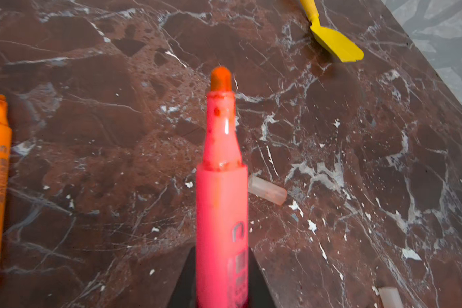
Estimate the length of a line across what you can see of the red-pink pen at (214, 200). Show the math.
Physical size ≈ 1.4 cm
Edge pixels: (196, 200), (247, 200)
Apparent size = 247 − 196 = 51 px
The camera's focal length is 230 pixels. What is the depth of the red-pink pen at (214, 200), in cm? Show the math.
Depth = focal length × physical size ÷ apparent size = 230 × 1.4 ÷ 51 = 6.3 cm
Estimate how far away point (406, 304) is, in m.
0.22
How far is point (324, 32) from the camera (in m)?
0.38
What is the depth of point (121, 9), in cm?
25.3
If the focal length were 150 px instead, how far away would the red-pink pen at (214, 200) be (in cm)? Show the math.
Depth = focal length × physical size ÷ apparent size = 150 × 1.4 ÷ 51 = 4.1 cm
